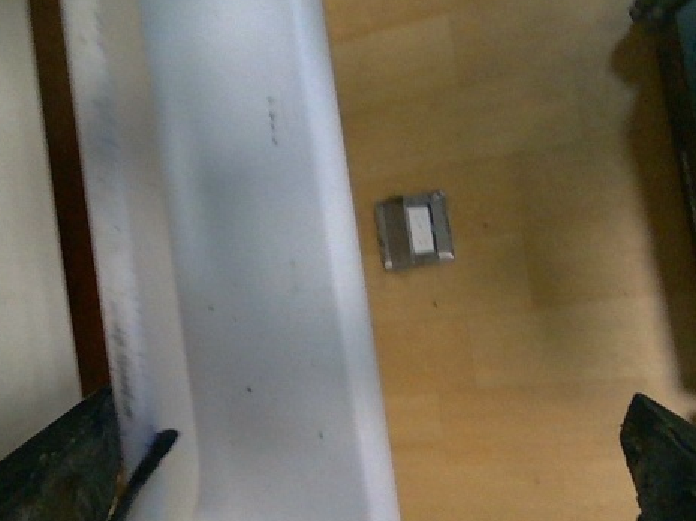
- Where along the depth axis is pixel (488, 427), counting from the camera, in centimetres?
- 90.2 cm
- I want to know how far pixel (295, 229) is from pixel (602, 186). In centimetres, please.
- 78.6 cm
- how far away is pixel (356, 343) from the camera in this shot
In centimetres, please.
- 25.3 cm
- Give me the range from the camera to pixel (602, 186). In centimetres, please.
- 92.5 cm
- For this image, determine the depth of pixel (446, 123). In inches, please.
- 39.1 in
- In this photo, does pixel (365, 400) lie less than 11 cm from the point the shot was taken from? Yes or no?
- no
